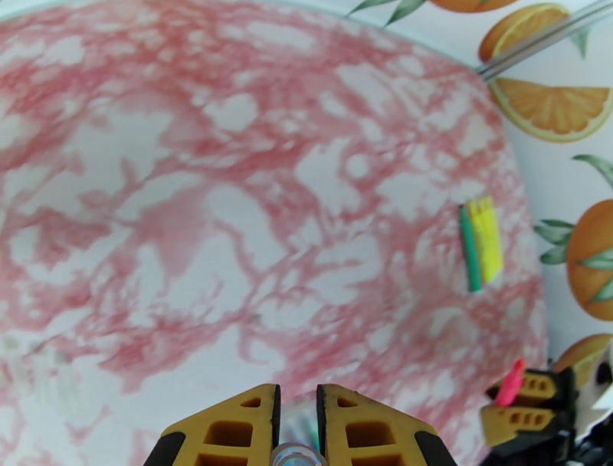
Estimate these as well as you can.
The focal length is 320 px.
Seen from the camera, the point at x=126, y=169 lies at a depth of 21.7 centimetres.
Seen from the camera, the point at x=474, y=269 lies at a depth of 38.2 centimetres.
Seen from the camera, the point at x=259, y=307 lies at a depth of 24.9 centimetres.
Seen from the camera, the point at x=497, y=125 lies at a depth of 54.9 centimetres.
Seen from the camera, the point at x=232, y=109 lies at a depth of 26.9 centimetres.
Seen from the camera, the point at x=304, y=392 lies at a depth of 25.2 centimetres.
